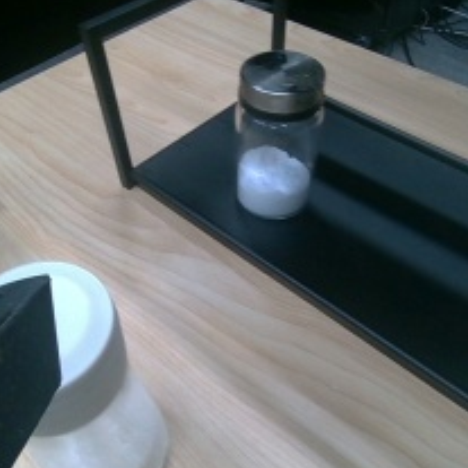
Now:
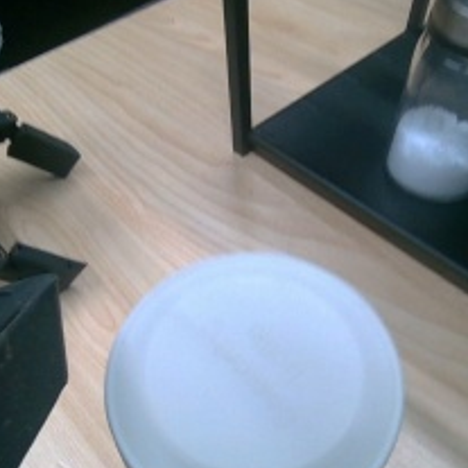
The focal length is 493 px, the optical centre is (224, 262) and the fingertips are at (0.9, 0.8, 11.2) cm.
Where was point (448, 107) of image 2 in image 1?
[279, 147]
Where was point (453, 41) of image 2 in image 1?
[256, 108]
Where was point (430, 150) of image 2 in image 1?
[260, 182]
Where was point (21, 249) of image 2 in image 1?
out of view
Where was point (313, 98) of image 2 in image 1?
[186, 140]
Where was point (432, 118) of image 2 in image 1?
[268, 156]
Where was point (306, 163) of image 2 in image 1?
[173, 195]
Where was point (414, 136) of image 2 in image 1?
[251, 171]
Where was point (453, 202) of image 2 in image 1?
[287, 218]
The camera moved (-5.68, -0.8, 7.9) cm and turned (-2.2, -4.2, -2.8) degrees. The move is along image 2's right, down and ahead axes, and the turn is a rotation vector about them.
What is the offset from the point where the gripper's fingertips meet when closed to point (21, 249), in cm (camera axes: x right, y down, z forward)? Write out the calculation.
In image 1: out of view, so can't triangulate
Depth by eye: about 22.8 cm
Right of the camera = (x - centre x) * depth / focal length = (21 - 224) * 22.8 / 493 = -9.4 cm
Down from the camera = (y - centre y) * depth / focal length = (249 - 262) * 22.8 / 493 = -0.6 cm
Offset = (right, down, depth) - fingertips = (-9.4, -0.6, 22.8) - (0.9, 0.8, 11.2) = (-10.3, -1.4, 11.6) cm
If I closed now, would that point be between the fingertips? no
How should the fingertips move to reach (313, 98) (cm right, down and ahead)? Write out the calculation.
In image 1: (186, 140)
Lens distortion: small
Corrected for the turn = (186, 140) rotated by (2.2, 4.2, 2.8) degrees = (229, 119)
Shift in x = 229 - 313 = -84 px
Pixels from centre = 229 - 224 = 5 px
Depth = (focal length * move right - pixels from centre * move ahead) / shift = (493 * (-5.68) - 5 * 7.9) / (-84) = (-2800.24 - 39.5) / (-84) = -2839.74 / (-84) = 33.8 cm
Right of the camera = (x - centre x) * depth / focal length = (313 - 224) * 33.8 / 493 = 6.1 cm
Down from the camera = (y - centre y) * depth / focal length = (98 - 262) * 33.8 / 493 = -11.2 cm
Offset = (right, down, depth) - fingertips = (6.1, -11.2, 33.8) - (0.9, 0.8, 11.2) = (5.2, -12.0, 22.6) cm
If I closed now, would that point be between the fingertips? no
